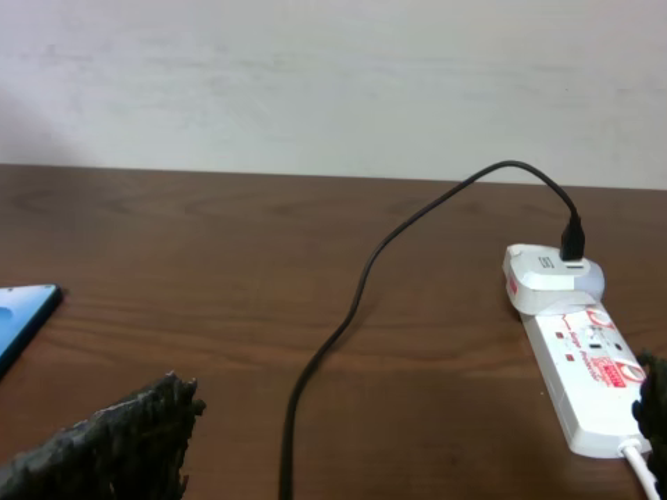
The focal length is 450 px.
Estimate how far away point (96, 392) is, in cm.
29.7
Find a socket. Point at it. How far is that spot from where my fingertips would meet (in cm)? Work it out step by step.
Where the fingertips would meet: at (402, 413), depth ~ 9.5 cm
Socket: at (582, 363), depth ~ 30.2 cm
Forward = object depth - fingertip depth = 30.2 - 9.5 = 20.7 cm
Right of the fingertips ~ 12.1 cm
Down from the fingertips ~ 4.3 cm
Total distance = sqrt(forward**2 + right**2 + down**2) = sqrt(20.7**2 + 12.1**2 + 4.3**2) = 24.4 cm
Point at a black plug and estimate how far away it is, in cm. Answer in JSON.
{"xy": [571, 250], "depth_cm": 34.4}
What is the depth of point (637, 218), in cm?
55.0
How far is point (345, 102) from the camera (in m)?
0.569
